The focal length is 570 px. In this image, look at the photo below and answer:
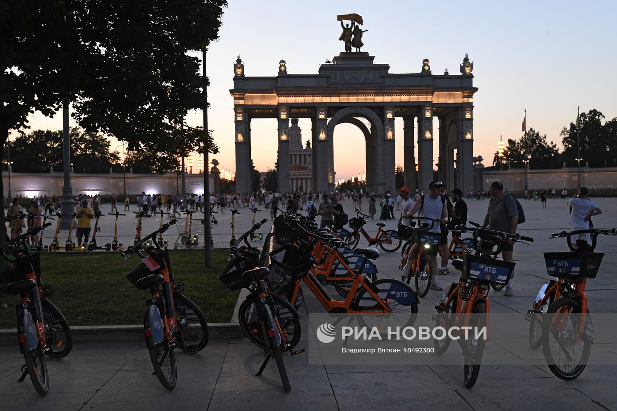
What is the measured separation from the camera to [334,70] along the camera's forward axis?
3012 inches

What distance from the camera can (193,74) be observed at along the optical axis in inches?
421

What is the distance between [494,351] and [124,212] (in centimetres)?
4650

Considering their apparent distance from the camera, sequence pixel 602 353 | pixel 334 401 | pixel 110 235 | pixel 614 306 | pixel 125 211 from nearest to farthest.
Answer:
pixel 334 401, pixel 602 353, pixel 614 306, pixel 110 235, pixel 125 211

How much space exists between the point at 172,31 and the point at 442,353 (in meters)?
7.31

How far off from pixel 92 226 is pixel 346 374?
2839cm

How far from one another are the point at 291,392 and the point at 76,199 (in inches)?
2487

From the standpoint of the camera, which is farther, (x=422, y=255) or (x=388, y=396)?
(x=422, y=255)

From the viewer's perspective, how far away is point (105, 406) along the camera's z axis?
481cm

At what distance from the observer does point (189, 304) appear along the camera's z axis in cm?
604

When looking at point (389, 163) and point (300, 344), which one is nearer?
point (300, 344)

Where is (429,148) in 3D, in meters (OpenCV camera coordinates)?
(16.20, -7.67, 76.19)

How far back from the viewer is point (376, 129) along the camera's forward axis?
246 feet

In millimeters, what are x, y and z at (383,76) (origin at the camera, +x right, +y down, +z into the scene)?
(10130, -17349, 76688)

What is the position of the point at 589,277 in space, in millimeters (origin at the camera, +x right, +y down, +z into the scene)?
(2574, 658, 5211)

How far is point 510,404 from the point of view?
4672 millimetres

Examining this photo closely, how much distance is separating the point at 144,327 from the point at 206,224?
25.4 feet

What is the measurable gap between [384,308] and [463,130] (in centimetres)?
7492

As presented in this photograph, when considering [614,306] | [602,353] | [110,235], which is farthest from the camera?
[110,235]

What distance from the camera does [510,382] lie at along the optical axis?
17.0 feet

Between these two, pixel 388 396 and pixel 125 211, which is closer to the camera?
pixel 388 396

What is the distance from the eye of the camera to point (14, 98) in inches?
341

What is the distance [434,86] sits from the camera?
7600cm
